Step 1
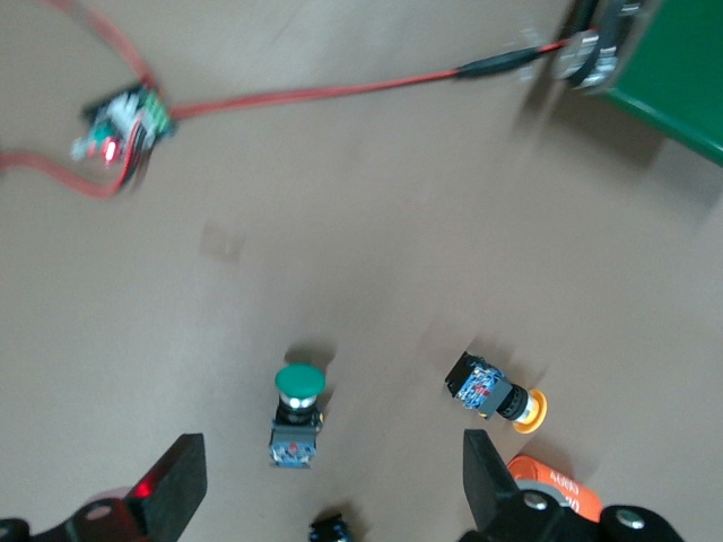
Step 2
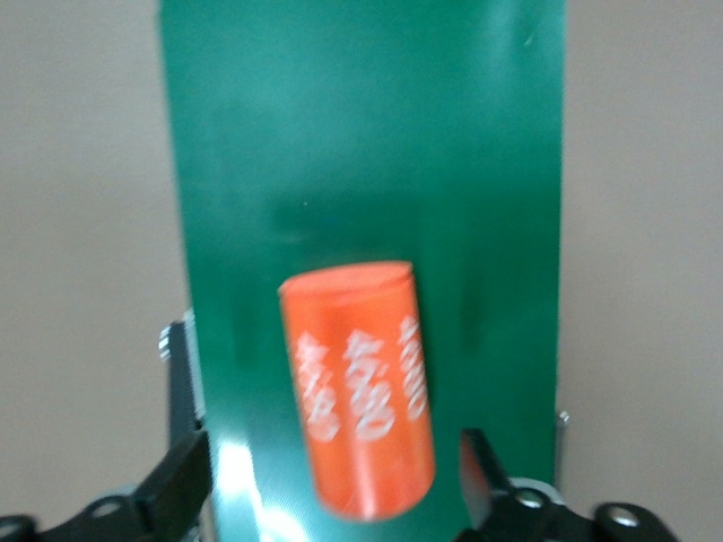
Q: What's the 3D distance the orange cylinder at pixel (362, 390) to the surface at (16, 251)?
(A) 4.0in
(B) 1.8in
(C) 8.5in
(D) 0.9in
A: (C) 8.5in
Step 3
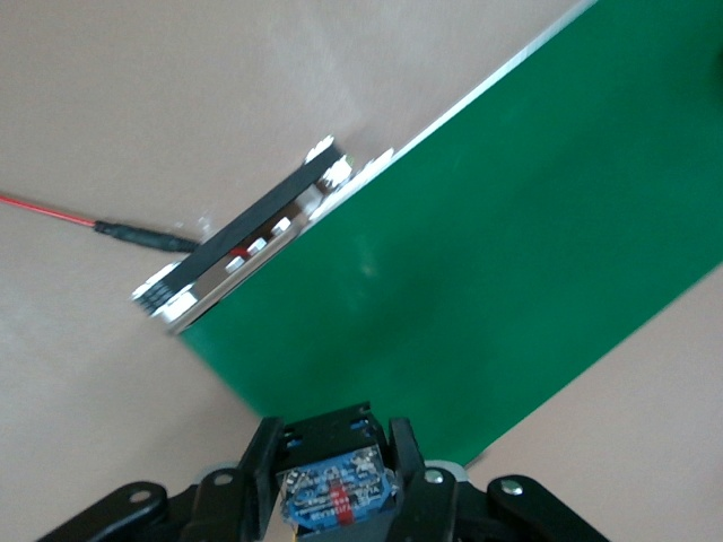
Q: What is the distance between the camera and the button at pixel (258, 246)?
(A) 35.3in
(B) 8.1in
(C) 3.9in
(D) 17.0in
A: (B) 8.1in
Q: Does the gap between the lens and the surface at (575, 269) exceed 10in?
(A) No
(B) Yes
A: (A) No
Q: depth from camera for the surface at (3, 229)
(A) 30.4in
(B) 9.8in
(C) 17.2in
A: (B) 9.8in
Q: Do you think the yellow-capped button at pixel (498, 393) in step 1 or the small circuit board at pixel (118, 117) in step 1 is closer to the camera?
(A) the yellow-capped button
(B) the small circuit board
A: (B) the small circuit board
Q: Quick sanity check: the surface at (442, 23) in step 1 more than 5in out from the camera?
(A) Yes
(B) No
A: (A) Yes
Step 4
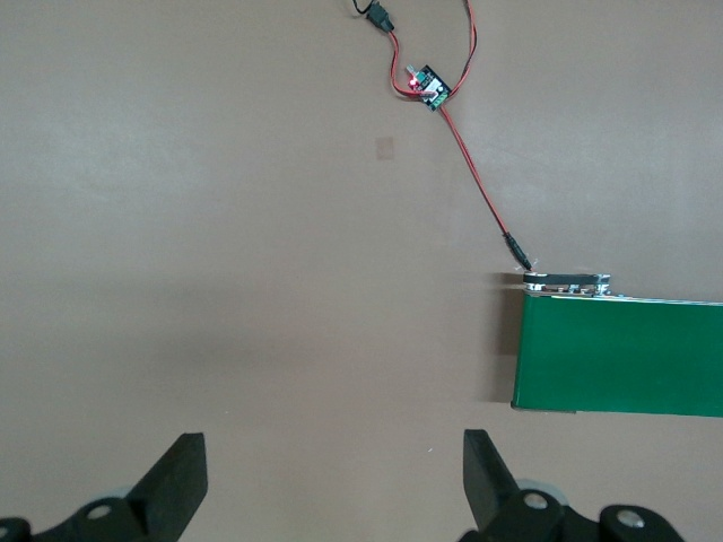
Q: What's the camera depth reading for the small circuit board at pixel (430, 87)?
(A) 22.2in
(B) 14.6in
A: (A) 22.2in
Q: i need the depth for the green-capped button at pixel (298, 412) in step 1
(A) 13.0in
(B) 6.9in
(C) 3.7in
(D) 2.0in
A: (A) 13.0in
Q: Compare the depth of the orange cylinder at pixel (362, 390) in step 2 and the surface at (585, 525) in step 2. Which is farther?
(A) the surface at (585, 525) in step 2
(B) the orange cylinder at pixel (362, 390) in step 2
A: (B) the orange cylinder at pixel (362, 390) in step 2
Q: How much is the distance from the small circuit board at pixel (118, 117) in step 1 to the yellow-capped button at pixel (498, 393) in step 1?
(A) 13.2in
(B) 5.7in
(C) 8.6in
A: (A) 13.2in
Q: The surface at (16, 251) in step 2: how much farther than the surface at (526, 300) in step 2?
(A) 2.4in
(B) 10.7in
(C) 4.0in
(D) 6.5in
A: (A) 2.4in
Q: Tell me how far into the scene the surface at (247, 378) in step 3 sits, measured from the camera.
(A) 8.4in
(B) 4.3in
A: (A) 8.4in
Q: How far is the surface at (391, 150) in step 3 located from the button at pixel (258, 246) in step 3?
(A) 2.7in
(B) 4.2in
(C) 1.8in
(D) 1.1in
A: (B) 4.2in
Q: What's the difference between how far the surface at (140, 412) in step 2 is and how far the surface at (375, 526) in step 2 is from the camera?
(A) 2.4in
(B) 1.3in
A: (A) 2.4in
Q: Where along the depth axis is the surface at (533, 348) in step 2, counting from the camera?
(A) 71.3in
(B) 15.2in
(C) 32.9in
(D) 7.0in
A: (D) 7.0in
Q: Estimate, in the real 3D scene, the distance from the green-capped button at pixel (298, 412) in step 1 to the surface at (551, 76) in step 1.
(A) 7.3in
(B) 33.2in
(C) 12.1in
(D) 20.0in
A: (C) 12.1in
